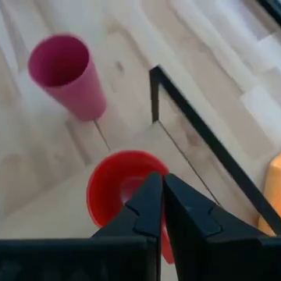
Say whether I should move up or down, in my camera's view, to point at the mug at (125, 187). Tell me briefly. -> In the picture, down.
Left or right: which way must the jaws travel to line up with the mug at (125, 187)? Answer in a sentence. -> That's left.
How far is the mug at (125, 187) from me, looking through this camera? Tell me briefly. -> Estimated at 13in.
